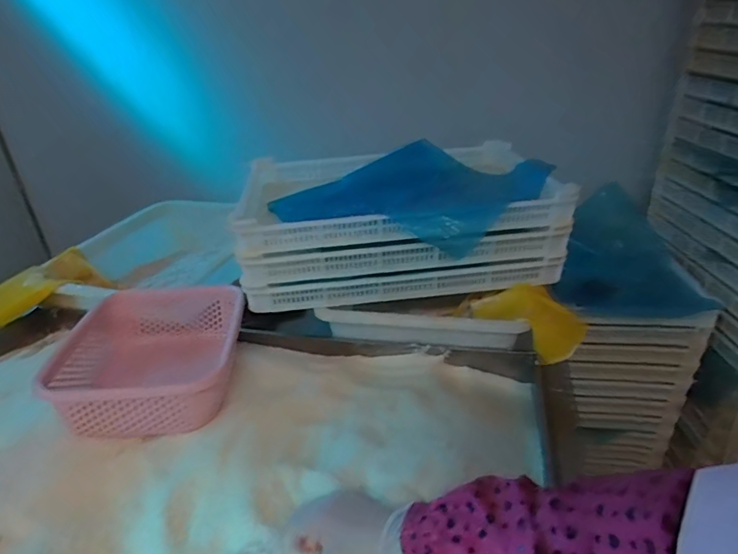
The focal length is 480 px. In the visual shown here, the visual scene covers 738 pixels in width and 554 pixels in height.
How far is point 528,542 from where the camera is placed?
1.214 feet

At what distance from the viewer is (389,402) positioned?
76.2cm

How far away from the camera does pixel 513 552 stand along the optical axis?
37.4 centimetres

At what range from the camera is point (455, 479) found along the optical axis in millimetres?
621

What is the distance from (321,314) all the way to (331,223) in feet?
0.57

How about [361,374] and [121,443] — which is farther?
[361,374]

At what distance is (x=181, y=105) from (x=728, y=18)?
1.88 m

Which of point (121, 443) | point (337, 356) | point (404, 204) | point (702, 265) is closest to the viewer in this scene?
point (121, 443)

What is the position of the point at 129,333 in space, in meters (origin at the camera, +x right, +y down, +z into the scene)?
(-0.466, 0.110, 0.932)

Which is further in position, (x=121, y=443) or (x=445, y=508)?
(x=121, y=443)

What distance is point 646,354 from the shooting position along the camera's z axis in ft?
4.00

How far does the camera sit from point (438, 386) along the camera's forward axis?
2.639 ft

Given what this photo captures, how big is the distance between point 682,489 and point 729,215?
1.08 meters

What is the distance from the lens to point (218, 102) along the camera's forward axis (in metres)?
1.97

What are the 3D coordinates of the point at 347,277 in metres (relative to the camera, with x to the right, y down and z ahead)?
(-0.038, 0.000, 0.848)

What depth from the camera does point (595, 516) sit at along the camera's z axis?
0.35 m

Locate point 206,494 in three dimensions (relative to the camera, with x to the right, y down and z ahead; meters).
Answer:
(-0.208, 0.278, 0.614)

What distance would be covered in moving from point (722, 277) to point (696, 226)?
0.16 m

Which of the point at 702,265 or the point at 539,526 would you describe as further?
the point at 702,265

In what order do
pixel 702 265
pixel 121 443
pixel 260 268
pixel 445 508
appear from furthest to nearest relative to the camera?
pixel 702 265 > pixel 260 268 > pixel 121 443 > pixel 445 508

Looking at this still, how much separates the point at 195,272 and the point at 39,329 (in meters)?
0.35

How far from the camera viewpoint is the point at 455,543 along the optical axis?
40.5 centimetres

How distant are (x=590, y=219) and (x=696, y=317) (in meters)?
0.38
